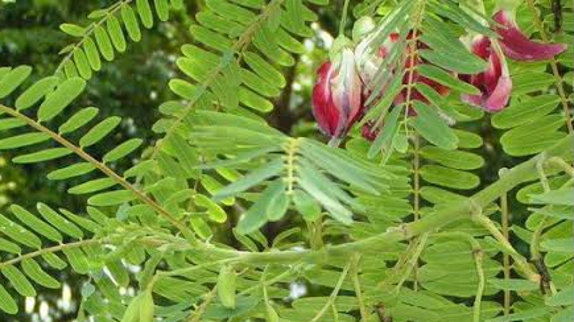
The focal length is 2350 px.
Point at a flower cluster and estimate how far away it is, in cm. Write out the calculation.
Location: (367, 62)
Endpoints: (312, 94), (565, 46)
Size in pixels = √((565 - 312)² + (94 - 46)²) = 258 px
Physical size ≈ 13.4 cm
Distance = focal length × physical size / size in pixels = 2350 × 13.4 / 258 = 122.1 cm
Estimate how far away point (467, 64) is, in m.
1.14
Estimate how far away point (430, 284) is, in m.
1.23
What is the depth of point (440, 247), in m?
1.23
